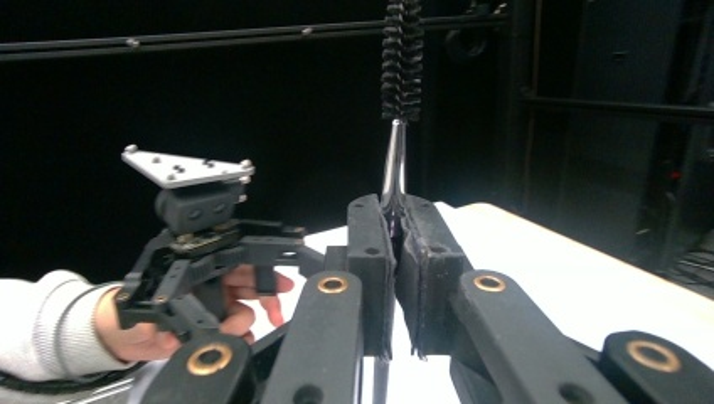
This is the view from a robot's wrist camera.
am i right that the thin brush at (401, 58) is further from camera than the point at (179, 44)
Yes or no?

No.

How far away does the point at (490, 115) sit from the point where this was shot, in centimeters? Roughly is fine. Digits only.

147

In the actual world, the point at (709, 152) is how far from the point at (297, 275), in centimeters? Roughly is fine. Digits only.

145

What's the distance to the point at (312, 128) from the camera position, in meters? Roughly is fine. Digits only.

1.22

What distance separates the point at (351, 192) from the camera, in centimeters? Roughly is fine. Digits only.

136

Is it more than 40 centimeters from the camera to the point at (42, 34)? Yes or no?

Yes.

